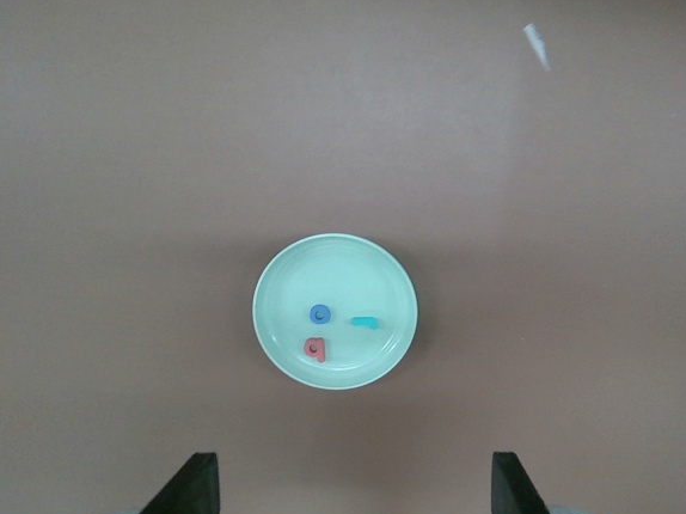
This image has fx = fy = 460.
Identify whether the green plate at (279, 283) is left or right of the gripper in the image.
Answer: Left.
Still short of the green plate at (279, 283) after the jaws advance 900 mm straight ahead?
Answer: No.
